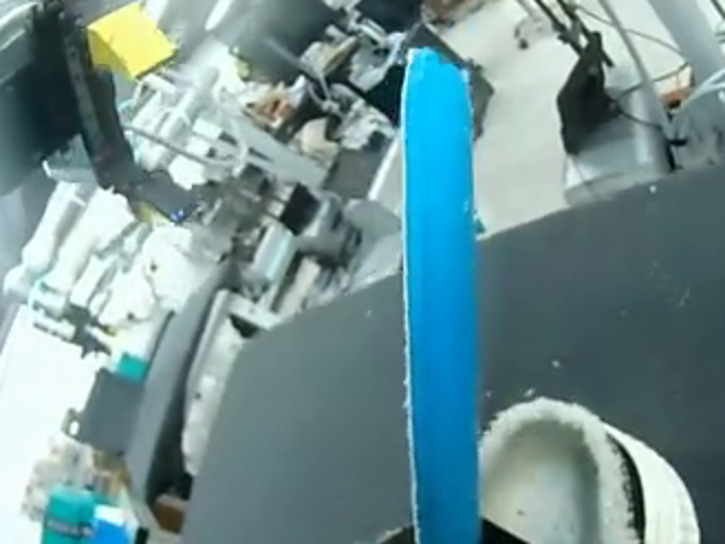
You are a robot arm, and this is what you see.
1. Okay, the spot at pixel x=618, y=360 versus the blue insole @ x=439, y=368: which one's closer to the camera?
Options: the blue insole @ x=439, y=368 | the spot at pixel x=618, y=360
the blue insole @ x=439, y=368
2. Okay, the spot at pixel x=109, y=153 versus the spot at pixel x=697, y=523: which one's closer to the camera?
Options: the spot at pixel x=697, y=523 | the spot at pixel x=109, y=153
the spot at pixel x=697, y=523
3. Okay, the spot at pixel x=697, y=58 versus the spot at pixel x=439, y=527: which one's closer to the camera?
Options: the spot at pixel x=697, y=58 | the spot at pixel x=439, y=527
the spot at pixel x=439, y=527
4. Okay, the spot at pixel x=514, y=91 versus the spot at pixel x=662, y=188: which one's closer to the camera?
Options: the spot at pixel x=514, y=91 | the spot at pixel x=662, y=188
the spot at pixel x=662, y=188
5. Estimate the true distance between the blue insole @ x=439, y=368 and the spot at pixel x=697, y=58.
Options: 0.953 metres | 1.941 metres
0.953 metres
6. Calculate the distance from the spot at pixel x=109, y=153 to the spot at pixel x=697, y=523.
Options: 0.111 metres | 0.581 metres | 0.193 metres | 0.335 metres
0.335 metres
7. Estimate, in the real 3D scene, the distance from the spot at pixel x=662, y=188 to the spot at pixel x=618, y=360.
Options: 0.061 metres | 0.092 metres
0.092 metres
